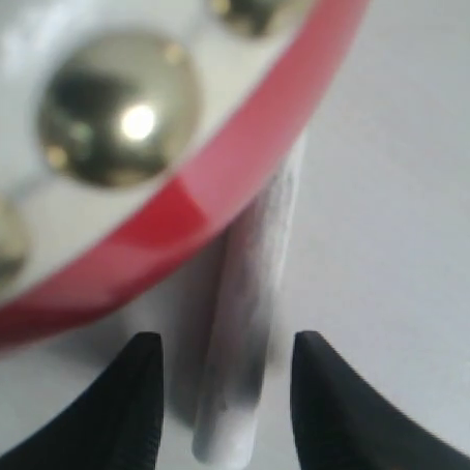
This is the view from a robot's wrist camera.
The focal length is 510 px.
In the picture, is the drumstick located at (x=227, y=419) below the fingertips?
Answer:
Yes.
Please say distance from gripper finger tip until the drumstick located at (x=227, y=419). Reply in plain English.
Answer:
About 1.3 centimetres from the drumstick.
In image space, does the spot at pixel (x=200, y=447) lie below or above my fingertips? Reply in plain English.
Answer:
The spot at pixel (x=200, y=447) appears below the fingertips in the image.
